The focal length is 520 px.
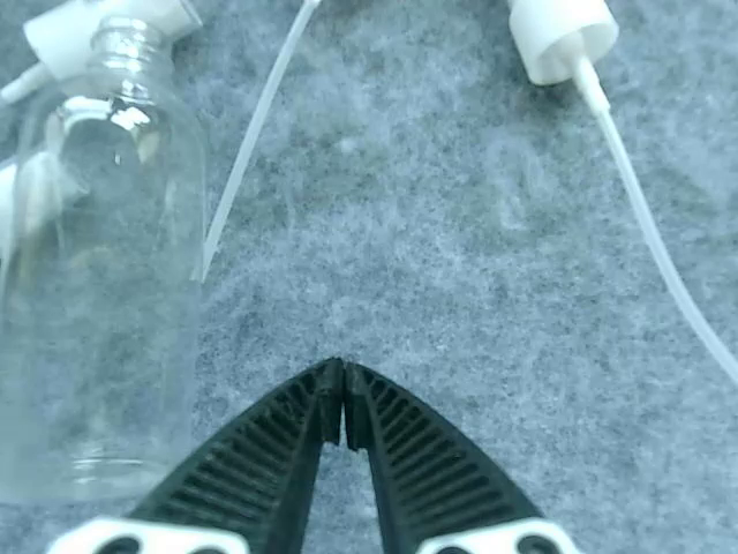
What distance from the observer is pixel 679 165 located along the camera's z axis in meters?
0.136

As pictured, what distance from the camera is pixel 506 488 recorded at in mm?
85

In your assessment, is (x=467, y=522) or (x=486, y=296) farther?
(x=486, y=296)

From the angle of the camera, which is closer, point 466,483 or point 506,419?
point 466,483

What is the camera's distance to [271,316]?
13.7 centimetres

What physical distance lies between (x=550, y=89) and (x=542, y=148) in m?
0.017

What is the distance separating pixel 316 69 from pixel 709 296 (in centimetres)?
12.0

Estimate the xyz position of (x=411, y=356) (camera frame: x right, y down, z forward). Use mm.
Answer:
(7, 20, 133)

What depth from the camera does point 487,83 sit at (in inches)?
5.61

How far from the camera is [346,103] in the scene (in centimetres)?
14.4

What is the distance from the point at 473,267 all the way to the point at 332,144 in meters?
0.051

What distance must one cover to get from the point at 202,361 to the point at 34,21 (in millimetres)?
98

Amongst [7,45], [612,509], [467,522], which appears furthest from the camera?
[7,45]

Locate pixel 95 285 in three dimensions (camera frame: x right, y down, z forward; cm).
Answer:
(-7.6, 0.2, 13.8)

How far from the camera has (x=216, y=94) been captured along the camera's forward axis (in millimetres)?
146

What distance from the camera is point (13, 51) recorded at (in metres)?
0.154

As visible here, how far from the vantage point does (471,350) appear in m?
0.133

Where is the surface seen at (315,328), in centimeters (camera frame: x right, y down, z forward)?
(-1.8, 1.3, 13.6)

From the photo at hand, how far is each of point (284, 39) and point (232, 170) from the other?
40mm

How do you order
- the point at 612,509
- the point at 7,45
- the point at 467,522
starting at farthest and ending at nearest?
the point at 7,45 > the point at 612,509 > the point at 467,522

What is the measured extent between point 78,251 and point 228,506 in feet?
0.289

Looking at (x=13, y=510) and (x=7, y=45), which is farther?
(x=7, y=45)

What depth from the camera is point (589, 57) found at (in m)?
0.130
